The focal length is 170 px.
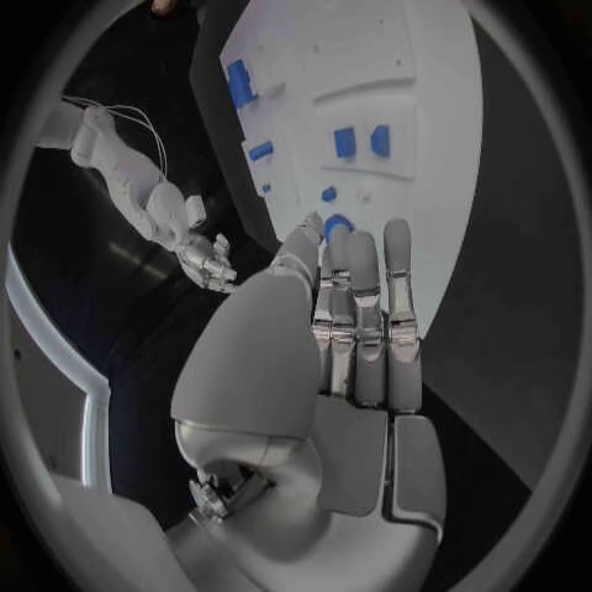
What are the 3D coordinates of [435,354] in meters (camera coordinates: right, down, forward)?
(0.214, 0.074, 0.206)

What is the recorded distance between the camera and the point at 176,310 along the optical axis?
39.80 inches

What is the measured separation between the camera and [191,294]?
3.438 feet

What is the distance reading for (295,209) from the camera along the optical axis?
303 millimetres

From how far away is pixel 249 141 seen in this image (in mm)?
267

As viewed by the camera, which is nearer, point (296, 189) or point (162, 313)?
point (296, 189)

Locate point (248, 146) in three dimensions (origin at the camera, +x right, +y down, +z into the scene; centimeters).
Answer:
(-10.1, -23.7, 27.5)

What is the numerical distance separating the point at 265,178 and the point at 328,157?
0.538 feet

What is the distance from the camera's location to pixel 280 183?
0.270m

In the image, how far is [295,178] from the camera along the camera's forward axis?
0.818ft

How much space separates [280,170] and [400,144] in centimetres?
19.6

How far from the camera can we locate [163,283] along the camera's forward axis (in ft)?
3.283

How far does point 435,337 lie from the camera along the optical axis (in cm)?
19.3

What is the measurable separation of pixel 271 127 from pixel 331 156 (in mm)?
120

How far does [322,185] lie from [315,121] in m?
0.072

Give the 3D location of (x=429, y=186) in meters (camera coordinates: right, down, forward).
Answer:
(0.115, -0.077, 0.110)

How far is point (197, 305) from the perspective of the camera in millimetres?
974

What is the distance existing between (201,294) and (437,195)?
1.192m

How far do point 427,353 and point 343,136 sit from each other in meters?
0.273

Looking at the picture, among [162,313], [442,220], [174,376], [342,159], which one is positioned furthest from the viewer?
[162,313]

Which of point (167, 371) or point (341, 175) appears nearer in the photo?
point (341, 175)

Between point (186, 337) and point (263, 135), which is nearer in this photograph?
point (263, 135)

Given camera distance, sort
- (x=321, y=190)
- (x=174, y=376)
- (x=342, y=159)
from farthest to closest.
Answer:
1. (x=174, y=376)
2. (x=321, y=190)
3. (x=342, y=159)
